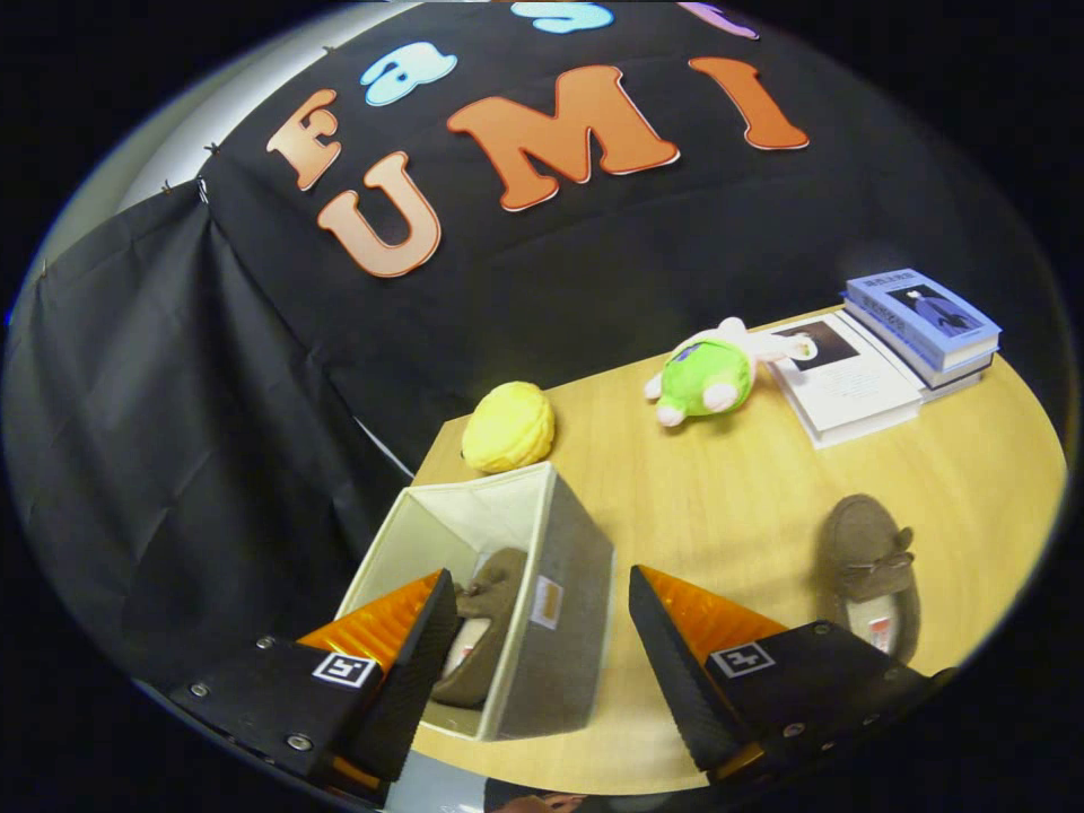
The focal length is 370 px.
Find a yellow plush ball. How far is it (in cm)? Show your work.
Position in the image: (508, 427)
Opposite edges: (461, 438), (554, 415)
Apparent size = sqrt((554 - 461)^2 + (438 - 415)^2) = 96 px
Actual size ≈ 15.3 cm
Depth = focal length * actual size / apparent size = 370 * 15.3 / 96 = 59.0 cm
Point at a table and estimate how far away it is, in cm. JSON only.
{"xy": [742, 497], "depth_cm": 36.6}
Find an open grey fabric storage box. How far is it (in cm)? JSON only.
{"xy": [564, 599], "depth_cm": 25.2}
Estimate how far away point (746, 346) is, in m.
0.408
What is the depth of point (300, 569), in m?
0.729
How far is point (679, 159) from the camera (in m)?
0.464
